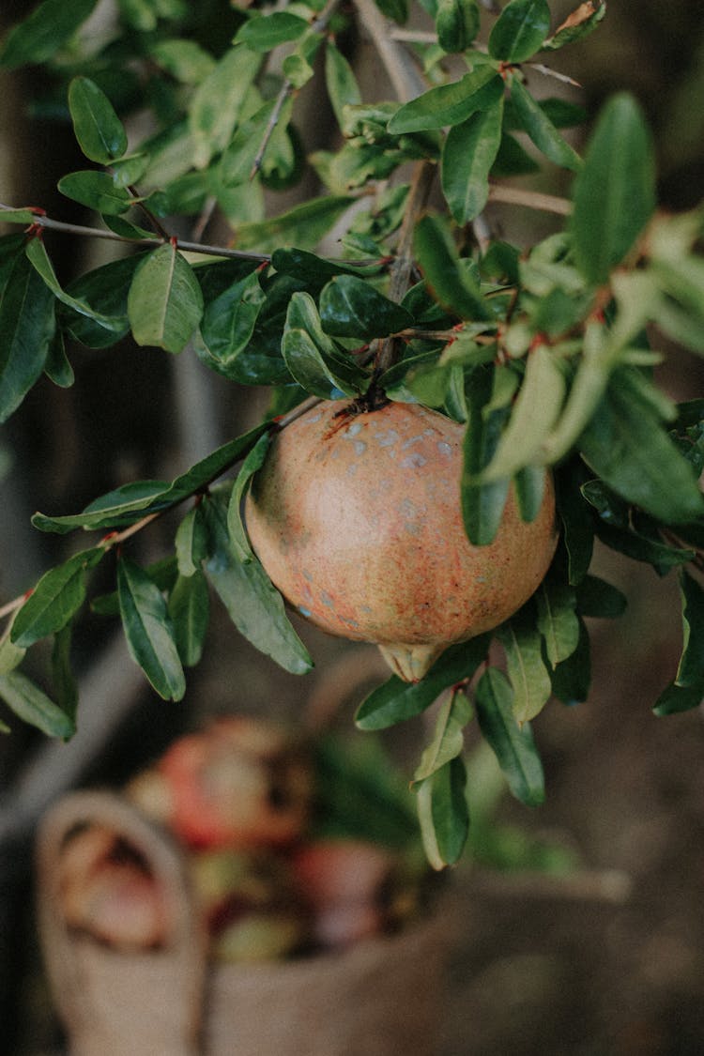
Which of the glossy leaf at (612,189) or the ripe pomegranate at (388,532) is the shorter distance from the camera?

glossy leaf

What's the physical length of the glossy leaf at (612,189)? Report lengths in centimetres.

4.3

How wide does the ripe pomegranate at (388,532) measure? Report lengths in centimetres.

8.4

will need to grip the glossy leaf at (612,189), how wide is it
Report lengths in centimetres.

1.8

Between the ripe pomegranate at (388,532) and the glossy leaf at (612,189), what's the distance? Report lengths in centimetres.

12.1

